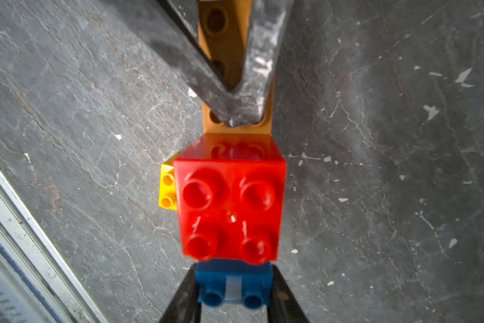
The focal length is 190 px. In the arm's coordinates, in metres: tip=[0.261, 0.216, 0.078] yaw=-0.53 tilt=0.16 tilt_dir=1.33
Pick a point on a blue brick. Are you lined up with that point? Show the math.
Blue brick: pixel (231, 281)
Spot straight below the gripper: (238, 273)
Gap right in the image ≈ -0.002 m
Gap up in the image ≈ 0.010 m (as if seen from straight overhead; perspective puts the point's pixel below the landing spot)
Image right, in the arm's axes = (cos(yaw), sin(yaw)) = (cos(-0.53), sin(-0.53)) = (0.863, -0.506)
Image up, in the arm's axes = (-sin(yaw), cos(yaw)) = (0.506, 0.863)
Move = gap right × image right + gap up × image up = -0.002 × (0.863, -0.506) + 0.010 × (0.506, 0.863) = (0.003, 0.010) m
Target = tip + move = (0.261, 0.216) + (0.003, 0.010) = (0.264, 0.226) m
Distance to move = √(0.003² + 0.010²) = 0.010 m
Lined up (within 0.02 m)? 0.010 < 0.02, so yes
